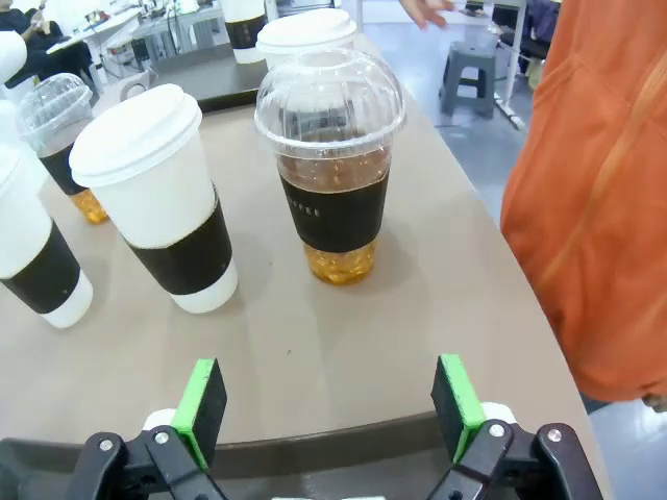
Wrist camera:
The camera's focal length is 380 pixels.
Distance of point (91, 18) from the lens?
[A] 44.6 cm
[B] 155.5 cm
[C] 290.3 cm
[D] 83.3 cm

B

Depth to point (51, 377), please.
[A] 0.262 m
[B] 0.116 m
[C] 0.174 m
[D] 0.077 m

A

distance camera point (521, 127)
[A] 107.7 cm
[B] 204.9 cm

B

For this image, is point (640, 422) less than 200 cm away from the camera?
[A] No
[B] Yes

B

